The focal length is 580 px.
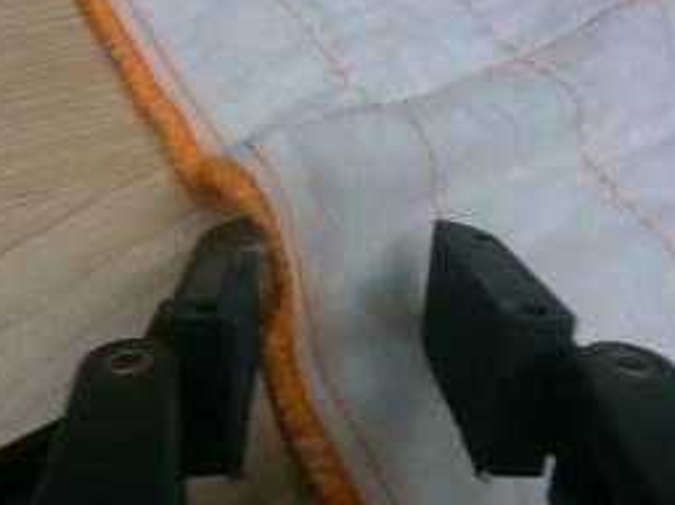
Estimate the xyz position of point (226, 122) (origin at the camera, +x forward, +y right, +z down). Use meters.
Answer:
(0.128, -0.025, -0.029)

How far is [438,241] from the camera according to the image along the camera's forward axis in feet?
0.32

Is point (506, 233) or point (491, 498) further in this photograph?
point (506, 233)

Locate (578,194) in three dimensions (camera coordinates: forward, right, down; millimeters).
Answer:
(138, 56, -14)

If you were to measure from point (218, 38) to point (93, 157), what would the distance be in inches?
1.78

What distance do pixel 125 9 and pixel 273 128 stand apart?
2.42 inches

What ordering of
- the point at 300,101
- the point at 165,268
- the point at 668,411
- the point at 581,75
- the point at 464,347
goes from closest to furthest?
1. the point at 668,411
2. the point at 464,347
3. the point at 165,268
4. the point at 300,101
5. the point at 581,75

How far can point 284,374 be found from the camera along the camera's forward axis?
0.09 m

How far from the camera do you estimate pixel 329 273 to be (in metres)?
0.10

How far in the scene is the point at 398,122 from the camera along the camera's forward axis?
0.12m

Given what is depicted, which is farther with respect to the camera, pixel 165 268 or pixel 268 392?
pixel 165 268

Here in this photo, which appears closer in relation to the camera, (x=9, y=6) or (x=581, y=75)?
(x=9, y=6)

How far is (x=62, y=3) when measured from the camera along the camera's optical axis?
138mm

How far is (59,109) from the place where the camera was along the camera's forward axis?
124 mm

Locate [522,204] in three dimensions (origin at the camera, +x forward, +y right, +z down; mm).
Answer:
(134, 42, -11)

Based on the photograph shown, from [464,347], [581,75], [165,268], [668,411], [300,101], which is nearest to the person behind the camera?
[668,411]

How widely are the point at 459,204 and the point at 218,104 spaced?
5.9 cm

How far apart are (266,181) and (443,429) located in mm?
51

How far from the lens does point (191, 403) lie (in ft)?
0.24

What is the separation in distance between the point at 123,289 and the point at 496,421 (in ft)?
0.23

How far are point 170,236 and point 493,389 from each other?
7.0 cm

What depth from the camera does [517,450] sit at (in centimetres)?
7.8

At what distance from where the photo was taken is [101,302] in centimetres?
10.6
